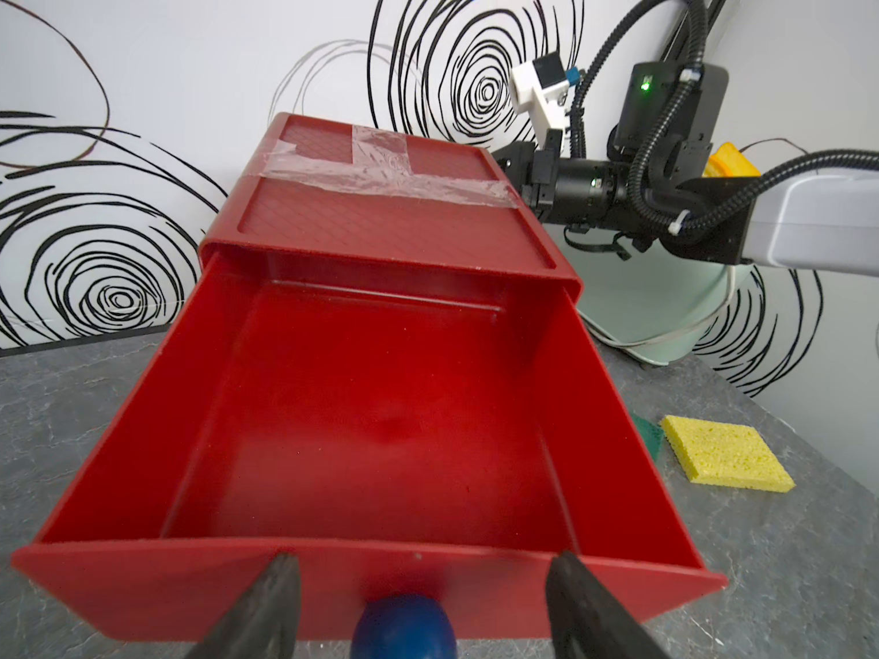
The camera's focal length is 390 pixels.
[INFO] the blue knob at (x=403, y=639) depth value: 10.8 centimeters.
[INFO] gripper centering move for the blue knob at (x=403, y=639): Left 0.5 centimeters, down 2.9 centimeters.
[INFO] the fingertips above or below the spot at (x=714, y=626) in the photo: Above.
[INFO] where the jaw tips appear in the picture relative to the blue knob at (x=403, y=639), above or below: Above.
